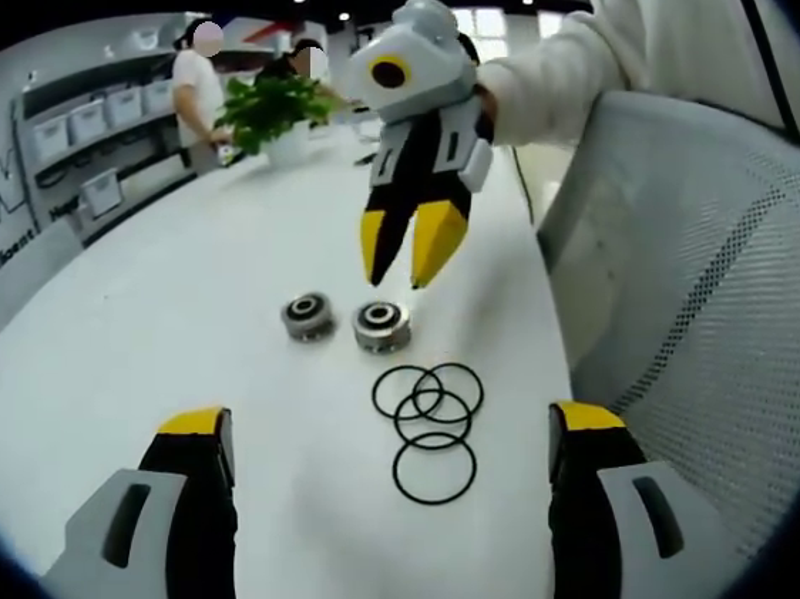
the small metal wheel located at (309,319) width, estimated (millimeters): 37
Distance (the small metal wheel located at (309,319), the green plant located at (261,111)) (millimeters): 705
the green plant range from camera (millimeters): 678
